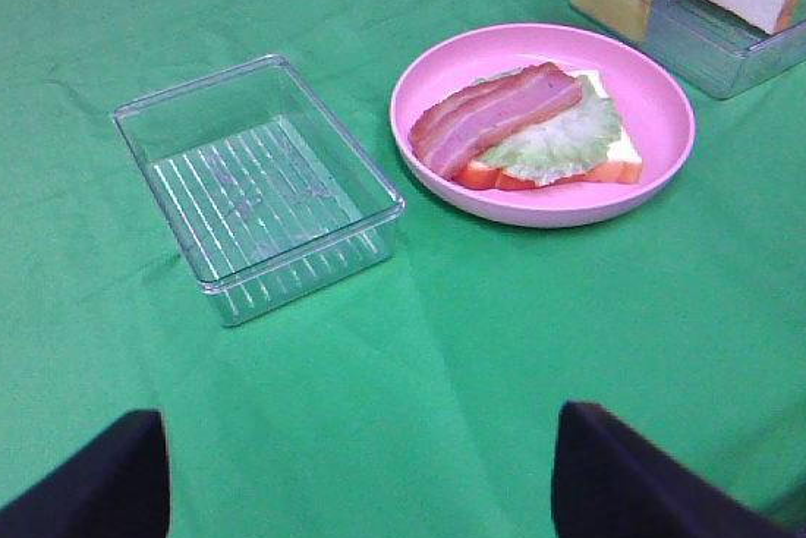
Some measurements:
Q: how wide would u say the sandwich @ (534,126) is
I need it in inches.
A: It's about 5.8 in across.
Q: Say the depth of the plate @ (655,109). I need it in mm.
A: About 532 mm.
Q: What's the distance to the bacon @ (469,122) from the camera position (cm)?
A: That's 50.5 cm.
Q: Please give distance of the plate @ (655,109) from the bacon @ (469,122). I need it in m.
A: Roughly 0.143 m in a straight line.
